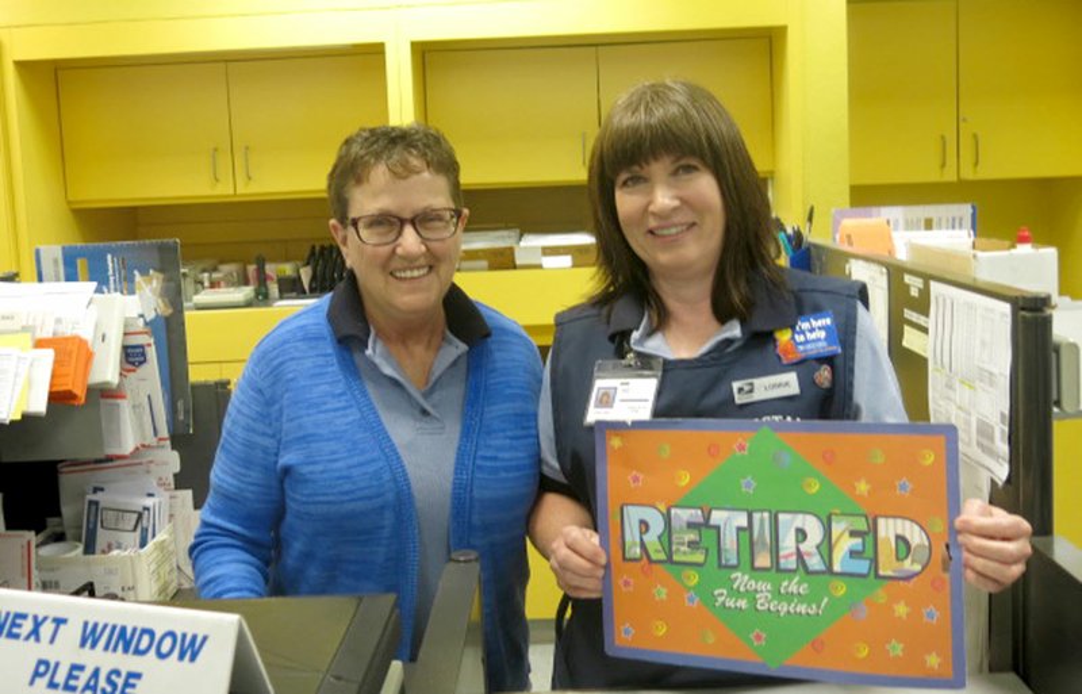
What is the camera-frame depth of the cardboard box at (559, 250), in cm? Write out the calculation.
Opposite edges: (513, 252), (596, 249)
Physical span parallel to the image plane ≈ 27.8 cm
Span in pixels = √((596 − 513)² + (252 − 249)²) = 83 px
Focal length ≈ 1020 px
Depth = focal length × physical span ÷ span in pixels = 1020 × 27.8 ÷ 83 = 341.6 cm
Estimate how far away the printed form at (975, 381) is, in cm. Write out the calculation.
Opposite edges: (932, 281), (1003, 483)
Physical span parallel to the image plane ≈ 26.1 cm
Span in pixels = √((1003 − 932)² + (483 − 281)²) = 214 px
Depth = focal length × physical span ÷ span in pixels = 1020 × 26.1 ÷ 214 = 124.4 cm
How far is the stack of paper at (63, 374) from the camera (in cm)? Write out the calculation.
Opposite edges: (65, 335), (65, 404)
Physical span parallel to the image plane ≈ 11.3 cm
Span in pixels = 404 − 335 = 69 px
Depth = focal length × physical span ÷ span in pixels = 1020 × 11.3 ÷ 69 = 167.0 cm
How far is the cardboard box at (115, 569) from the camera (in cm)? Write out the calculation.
Opposite edges: (38, 584), (177, 563)
Physical span parallel to the image plane ≈ 26.1 cm
Span in pixels = √((177 − 38)² + (584 − 563)²) = 141 px
Depth = focal length × physical span ÷ span in pixels = 1020 × 26.1 ÷ 141 = 188.8 cm
